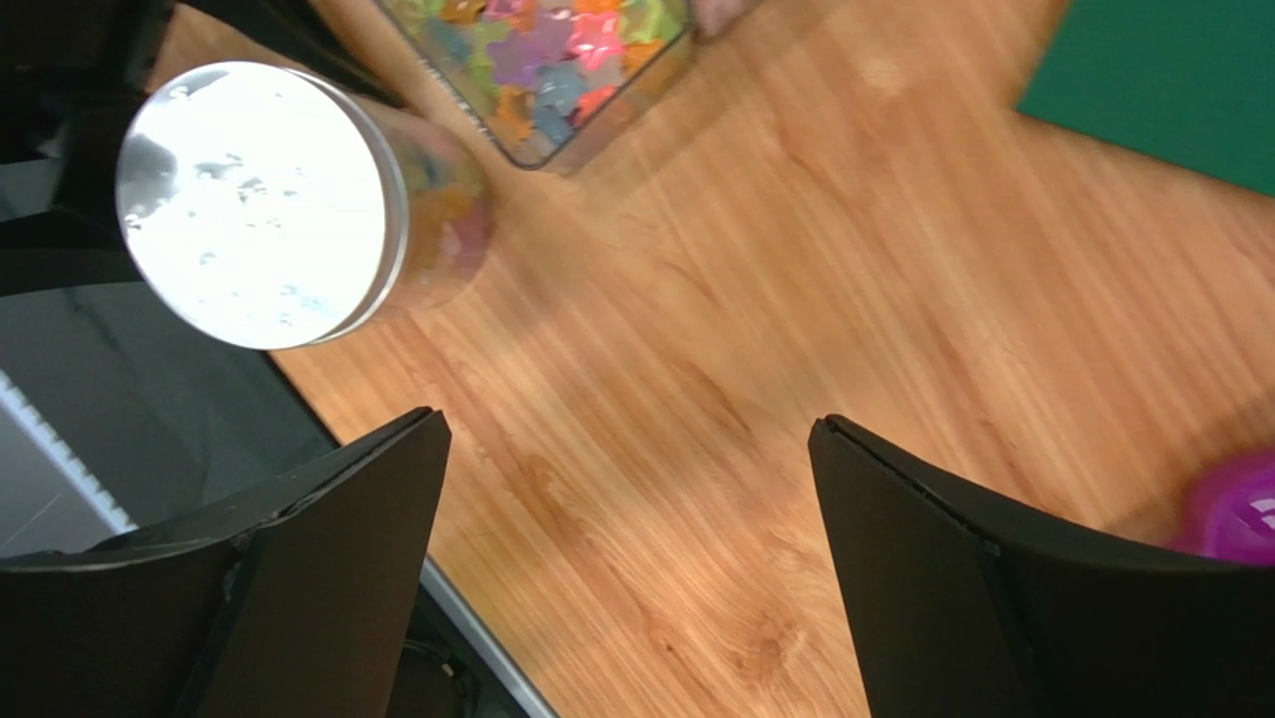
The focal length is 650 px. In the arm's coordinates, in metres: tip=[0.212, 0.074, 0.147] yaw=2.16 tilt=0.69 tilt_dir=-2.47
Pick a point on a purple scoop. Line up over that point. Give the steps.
Purple scoop: pixel (1227, 530)
Spot straight below the gripper: (650, 333)
Error right in the image ≈ 0.239 m
Error up in the image ≈ -0.076 m
Image right, in the arm's axes = (cos(yaw), sin(yaw)) = (cos(2.16), sin(2.16)) = (-0.556, 0.831)
Image up, in the arm's axes = (-sin(yaw), cos(yaw)) = (-0.831, -0.556)
Move = error right × image right + error up × image up = 0.239 × (-0.556, 0.831) + (-0.076) × (-0.831, -0.556) = (-0.070, 0.241) m
Target = tip + move = (0.212, 0.074) + (-0.070, 0.241) = (0.142, 0.315) m
Length of the move = √((-0.070)² + 0.241²) = 0.251 m
Lined up already (within 0.02 m)? 0.251 ≥ 0.02, so no
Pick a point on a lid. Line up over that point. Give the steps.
Lid: pixel (255, 175)
Spot straight below the gripper: (650, 333)
Error right in the image ≈ -0.111 m
Error up in the image ≈ 0.062 m
Image right, in the arm's axes = (cos(yaw), sin(yaw)) = (cos(2.16), sin(2.16)) = (-0.556, 0.831)
Image up, in the arm's axes = (-sin(yaw), cos(yaw)) = (-0.831, -0.556)
Move = error right × image right + error up × image up = -0.111 × (-0.556, 0.831) + 0.062 × (-0.831, -0.556) = (0.010, -0.127) m
Target = tip + move = (0.212, 0.074) + (0.010, -0.127) = (0.222, -0.053) m
Length of the move = √(0.010² + (-0.127)²) = 0.127 m
Lined up already (within 0.02 m)? 0.127 ≥ 0.02, so no
